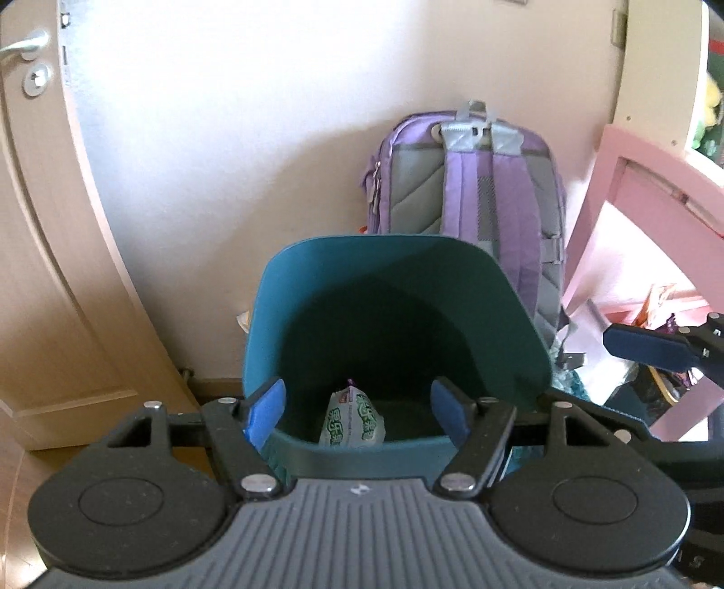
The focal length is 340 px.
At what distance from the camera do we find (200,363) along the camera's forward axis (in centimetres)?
80.0

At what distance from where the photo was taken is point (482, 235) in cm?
46.4

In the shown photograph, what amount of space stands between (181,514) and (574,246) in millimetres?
776

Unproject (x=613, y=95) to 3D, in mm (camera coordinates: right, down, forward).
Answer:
(495, -403, 434)

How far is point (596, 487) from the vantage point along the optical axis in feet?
0.16

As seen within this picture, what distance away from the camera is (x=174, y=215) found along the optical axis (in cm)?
53.4

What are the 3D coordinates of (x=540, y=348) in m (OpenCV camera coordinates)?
(0.133, 0.035, 0.228)

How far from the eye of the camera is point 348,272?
359mm

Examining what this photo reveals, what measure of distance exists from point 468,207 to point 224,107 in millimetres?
395

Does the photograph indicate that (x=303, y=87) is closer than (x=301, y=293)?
No

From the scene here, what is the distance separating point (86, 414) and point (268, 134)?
2.705 feet

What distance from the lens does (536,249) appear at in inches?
17.41

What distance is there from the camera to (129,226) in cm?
52.4

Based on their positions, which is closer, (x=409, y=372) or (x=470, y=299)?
(x=470, y=299)

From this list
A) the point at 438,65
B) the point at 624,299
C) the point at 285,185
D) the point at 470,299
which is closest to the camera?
the point at 470,299

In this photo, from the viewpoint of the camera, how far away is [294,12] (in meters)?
0.35

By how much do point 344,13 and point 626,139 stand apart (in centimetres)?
51.6
